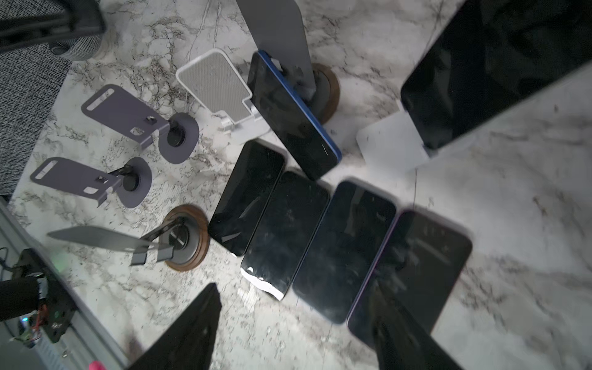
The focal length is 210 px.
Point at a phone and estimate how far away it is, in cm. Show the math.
Location: (278, 103)
Endpoints: (250, 65), (328, 170)
Apparent size = √((328 − 250)² + (170 − 65)²) = 131 px
Physical size ≈ 14.3 cm
Distance from the camera = focal length × physical size / apparent size = 210 × 14.3 / 131 = 22.9 cm
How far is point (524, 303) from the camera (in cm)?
19.3
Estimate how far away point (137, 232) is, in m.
0.356
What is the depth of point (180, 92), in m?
0.373
